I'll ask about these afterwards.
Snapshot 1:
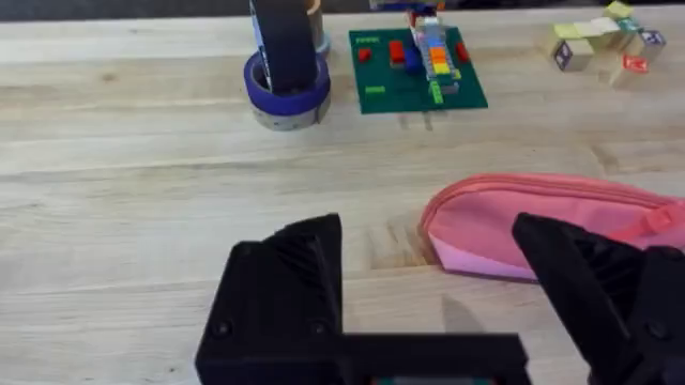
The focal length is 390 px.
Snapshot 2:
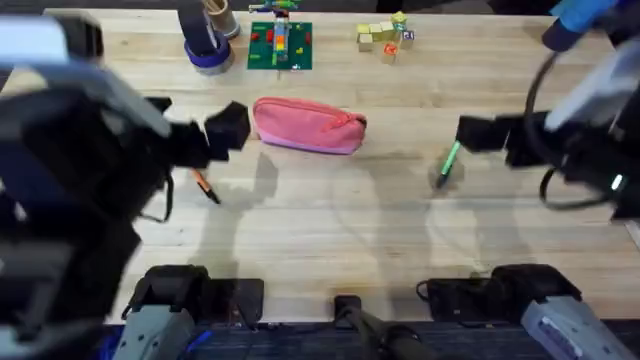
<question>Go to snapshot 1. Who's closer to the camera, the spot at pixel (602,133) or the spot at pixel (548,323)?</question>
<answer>The spot at pixel (548,323)</answer>
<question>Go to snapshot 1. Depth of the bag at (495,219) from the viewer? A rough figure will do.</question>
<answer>14 in</answer>
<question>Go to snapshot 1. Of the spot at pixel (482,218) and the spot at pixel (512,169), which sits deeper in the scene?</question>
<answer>The spot at pixel (512,169)</answer>
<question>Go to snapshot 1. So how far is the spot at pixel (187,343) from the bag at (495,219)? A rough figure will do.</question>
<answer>11 in</answer>
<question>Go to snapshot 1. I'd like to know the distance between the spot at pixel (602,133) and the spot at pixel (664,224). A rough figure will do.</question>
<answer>8 in</answer>
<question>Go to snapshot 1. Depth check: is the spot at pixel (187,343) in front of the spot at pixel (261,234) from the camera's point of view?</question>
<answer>Yes</answer>
